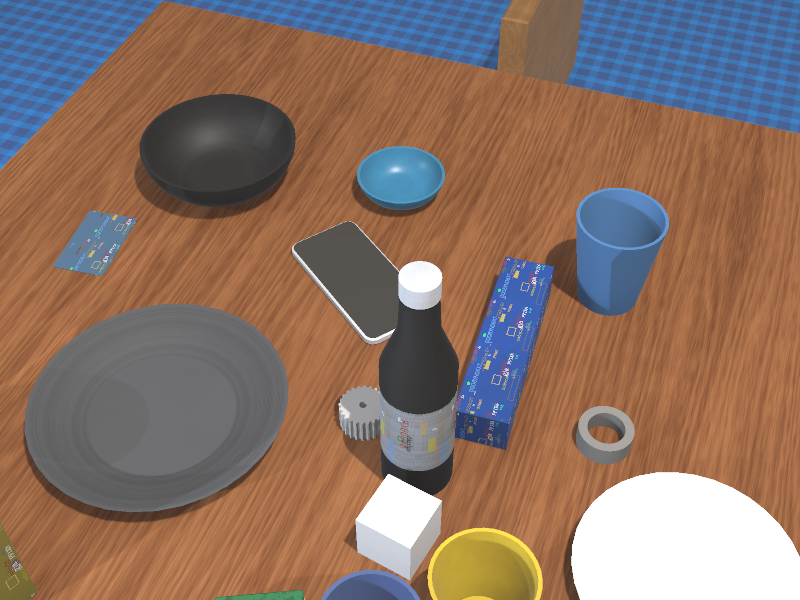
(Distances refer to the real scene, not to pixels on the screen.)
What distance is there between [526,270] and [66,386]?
1.414 feet

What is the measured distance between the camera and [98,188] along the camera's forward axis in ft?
3.71

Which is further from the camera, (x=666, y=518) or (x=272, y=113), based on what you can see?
(x=272, y=113)

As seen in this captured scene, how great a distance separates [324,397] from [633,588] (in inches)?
12.19

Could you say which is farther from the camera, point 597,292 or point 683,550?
point 597,292

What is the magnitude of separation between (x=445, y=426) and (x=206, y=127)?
523 mm

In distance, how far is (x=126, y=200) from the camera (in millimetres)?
1117

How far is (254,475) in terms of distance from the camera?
2.893 ft

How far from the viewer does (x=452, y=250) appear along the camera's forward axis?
1065 mm

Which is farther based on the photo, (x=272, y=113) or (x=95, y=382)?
(x=272, y=113)

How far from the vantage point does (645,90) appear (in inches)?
98.40

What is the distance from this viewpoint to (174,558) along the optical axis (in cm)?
82.9

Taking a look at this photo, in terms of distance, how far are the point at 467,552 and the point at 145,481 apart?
0.922ft

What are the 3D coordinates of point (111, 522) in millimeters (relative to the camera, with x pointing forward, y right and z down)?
(851, -233, 180)

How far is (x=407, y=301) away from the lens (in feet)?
2.35

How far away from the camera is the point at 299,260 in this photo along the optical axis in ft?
3.43

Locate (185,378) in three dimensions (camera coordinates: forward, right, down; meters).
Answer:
(0.947, -0.193, 0.071)
